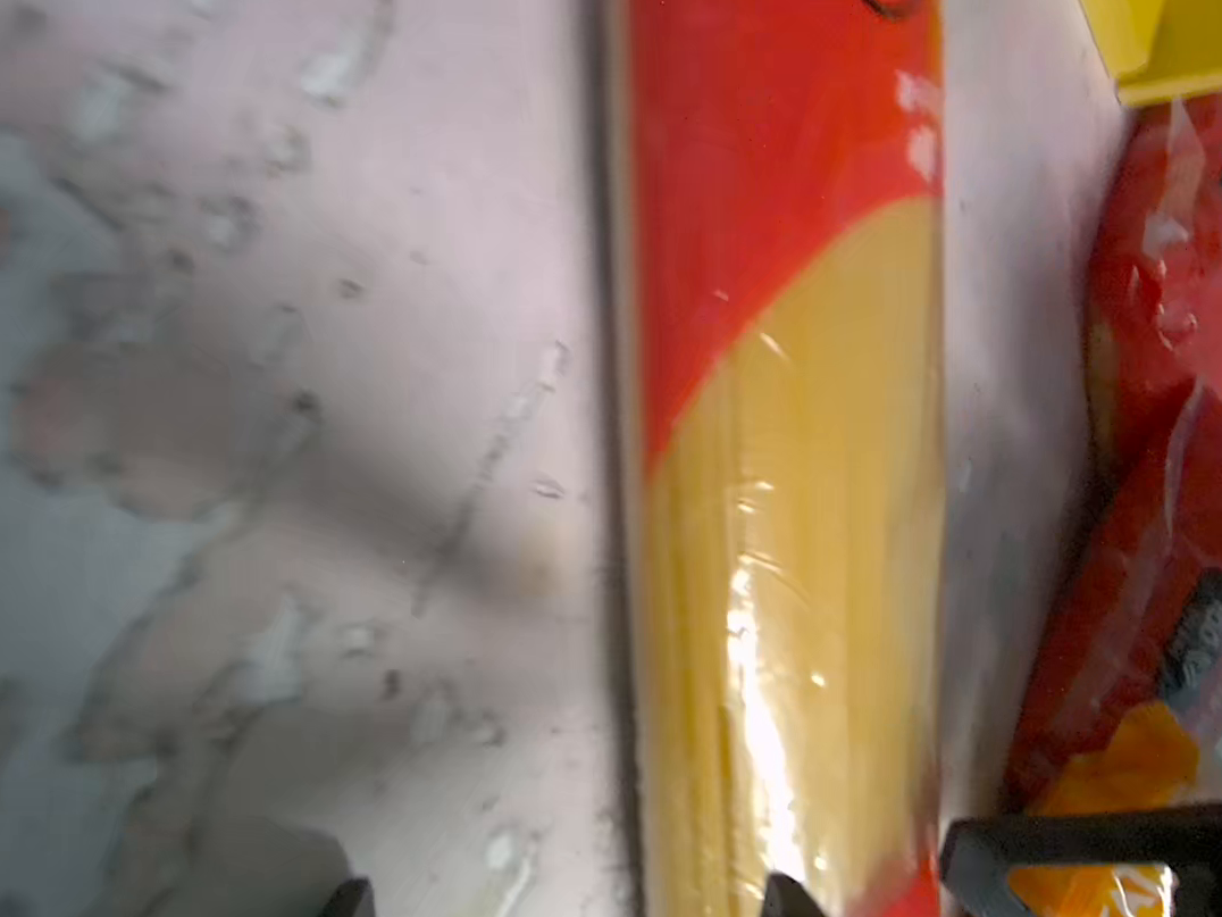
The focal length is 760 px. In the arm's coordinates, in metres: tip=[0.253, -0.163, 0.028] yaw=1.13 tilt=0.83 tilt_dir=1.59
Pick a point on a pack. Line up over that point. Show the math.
Pack: at (789, 313)
Where the gripper would land: (458, 844)
Error right in the image ≈ 0.037 m
Error up in the image ≈ 0.068 m
Image right, in the arm's axes = (cos(yaw), sin(yaw)) = (cos(1.13), sin(1.13)) = (0.427, 0.904)
Image up, in the arm's axes = (-sin(yaw), cos(yaw)) = (-0.904, 0.427)
Move = error right · image right + error up · image up = 0.037 · (0.427, 0.904) + 0.068 · (-0.904, 0.427) = (-0.046, 0.062) m
New position = tip + move = (0.253, -0.163) + (-0.046, 0.062) = (0.207, -0.101) m
Length of the move = √((-0.046)² + 0.062²) = 0.077 m
Lined up already (within 0.02 m)? 0.077 ≥ 0.02, so no
